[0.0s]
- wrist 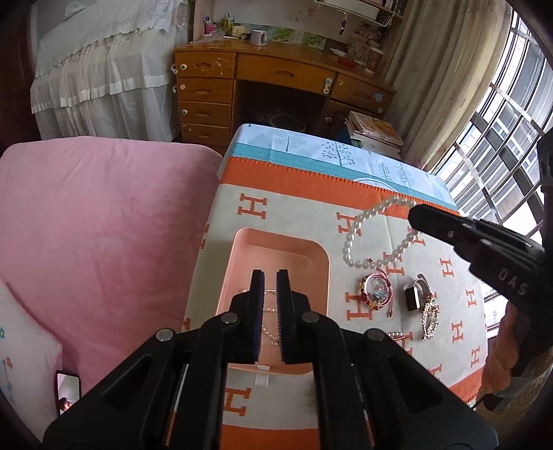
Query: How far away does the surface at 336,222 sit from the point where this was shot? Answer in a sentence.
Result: That's 351 mm.
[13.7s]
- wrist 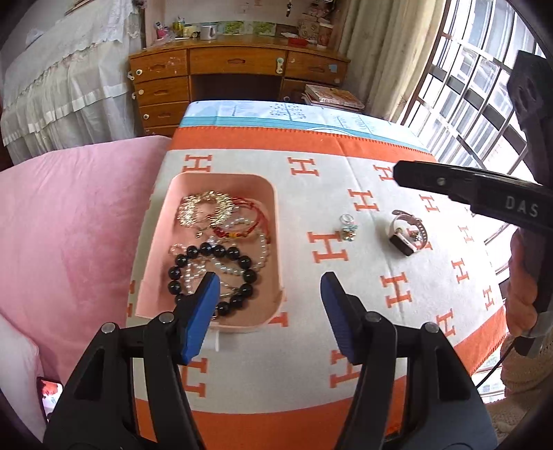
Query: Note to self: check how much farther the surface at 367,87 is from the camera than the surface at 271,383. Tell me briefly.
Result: Estimated 665 mm.
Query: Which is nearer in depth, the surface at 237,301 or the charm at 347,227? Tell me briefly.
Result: the surface at 237,301
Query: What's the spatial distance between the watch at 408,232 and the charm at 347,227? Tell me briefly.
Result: Just about 110 mm.
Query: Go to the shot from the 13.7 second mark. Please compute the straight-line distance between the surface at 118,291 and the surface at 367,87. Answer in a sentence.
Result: It's about 1196 mm.
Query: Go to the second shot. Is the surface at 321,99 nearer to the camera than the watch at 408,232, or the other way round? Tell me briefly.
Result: The watch at 408,232, by the look of it.
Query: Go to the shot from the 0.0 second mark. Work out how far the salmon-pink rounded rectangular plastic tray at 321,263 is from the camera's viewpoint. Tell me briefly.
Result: 271 mm.
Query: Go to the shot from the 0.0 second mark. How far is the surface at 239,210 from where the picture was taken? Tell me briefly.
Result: Approximately 335 mm.
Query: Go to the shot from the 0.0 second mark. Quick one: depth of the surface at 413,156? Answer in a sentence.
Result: It's 743 mm away.
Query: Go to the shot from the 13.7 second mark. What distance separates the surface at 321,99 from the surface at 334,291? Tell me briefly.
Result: Looks like 885 mm.
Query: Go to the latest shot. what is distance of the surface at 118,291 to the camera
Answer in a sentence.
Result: I'd say 294 mm.
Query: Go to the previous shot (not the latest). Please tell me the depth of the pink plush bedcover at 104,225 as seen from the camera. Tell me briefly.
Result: About 422 mm.
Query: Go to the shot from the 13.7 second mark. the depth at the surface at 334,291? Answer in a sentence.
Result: That's 93 mm.
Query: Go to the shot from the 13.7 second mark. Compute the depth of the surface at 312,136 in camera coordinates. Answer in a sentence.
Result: It's 388 mm away.
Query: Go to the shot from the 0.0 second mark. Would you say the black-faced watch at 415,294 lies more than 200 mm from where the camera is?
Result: yep
